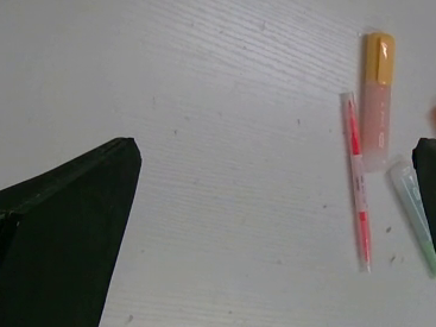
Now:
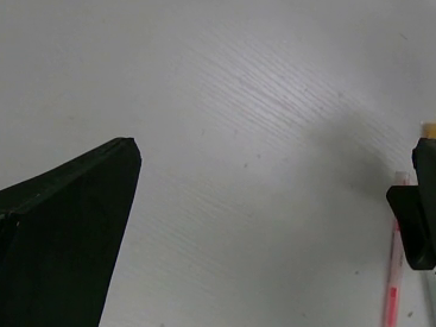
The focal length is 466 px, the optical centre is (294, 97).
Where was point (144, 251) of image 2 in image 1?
hidden
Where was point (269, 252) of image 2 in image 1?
[224, 213]
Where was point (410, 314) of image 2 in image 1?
[388, 229]
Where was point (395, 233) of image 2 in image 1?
[350, 156]
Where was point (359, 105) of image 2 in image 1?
[286, 33]
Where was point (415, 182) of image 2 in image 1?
[365, 99]
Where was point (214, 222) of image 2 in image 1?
[155, 200]
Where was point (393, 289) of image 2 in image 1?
[362, 213]
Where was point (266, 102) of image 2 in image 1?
[179, 58]
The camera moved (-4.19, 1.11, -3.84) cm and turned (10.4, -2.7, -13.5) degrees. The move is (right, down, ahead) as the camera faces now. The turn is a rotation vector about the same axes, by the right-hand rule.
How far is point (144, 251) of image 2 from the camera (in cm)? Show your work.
Match in image 1: hidden, so can't triangulate
Estimated depth: about 32.4 cm
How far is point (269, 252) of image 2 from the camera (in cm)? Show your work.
Match in image 1: (224, 213)
Lens distortion: small
With the camera's turn undone = (224, 213) rotated by (-10.4, 2.7, 13.5) degrees = (206, 287)
Parallax in x = 206 - 269 = -63 px
Pixels from centre = 206 - 294 = -88 px
Depth = (focal length * move right - pixels from centre * move ahead) / parallax = (466 * (-4.19) - (-88) * (-3.84)) / (-63) = (-1952.54 - 337.92) / (-63) = -2290.46 / (-63) = 36.4 cm
